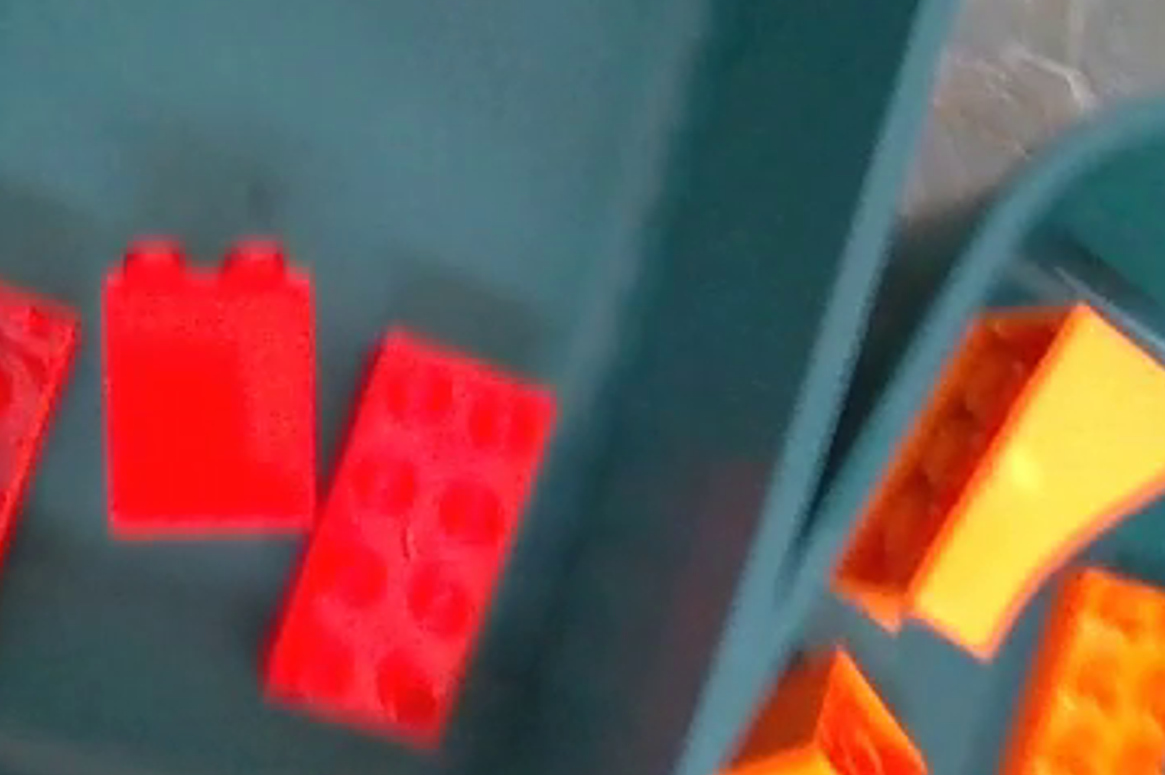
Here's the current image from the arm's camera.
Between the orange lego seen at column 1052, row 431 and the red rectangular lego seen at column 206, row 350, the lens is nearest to the red rectangular lego.
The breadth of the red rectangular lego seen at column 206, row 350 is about 0.032m.
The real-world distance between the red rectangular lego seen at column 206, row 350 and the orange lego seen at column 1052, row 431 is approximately 0.153m.
